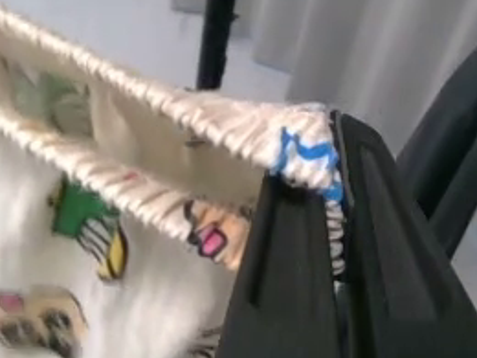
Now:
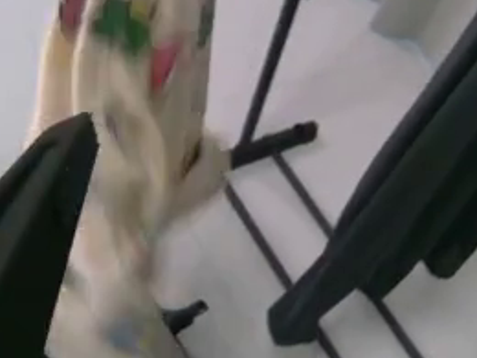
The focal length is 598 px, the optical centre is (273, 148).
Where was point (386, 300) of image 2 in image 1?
out of view
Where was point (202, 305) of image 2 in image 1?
out of view
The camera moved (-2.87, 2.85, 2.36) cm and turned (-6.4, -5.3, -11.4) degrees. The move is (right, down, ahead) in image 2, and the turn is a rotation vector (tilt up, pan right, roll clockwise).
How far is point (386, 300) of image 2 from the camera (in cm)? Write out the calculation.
Match in image 1: out of view, so can't triangulate
Estimated depth ≈ 116.6 cm
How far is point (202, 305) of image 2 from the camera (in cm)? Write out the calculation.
Match in image 1: out of view, so can't triangulate
Estimated depth ≈ 88.5 cm
